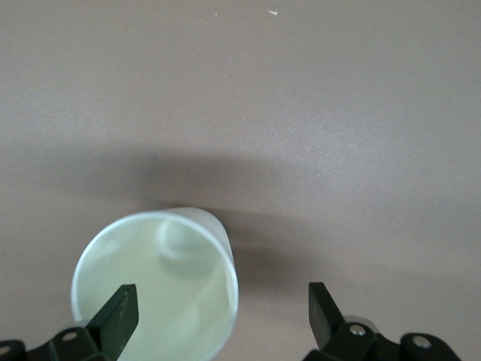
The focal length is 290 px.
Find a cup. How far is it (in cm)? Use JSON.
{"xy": [174, 252], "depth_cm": 21.2}
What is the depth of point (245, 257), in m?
0.211
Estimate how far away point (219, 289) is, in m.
0.198
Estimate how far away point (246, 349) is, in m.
0.214
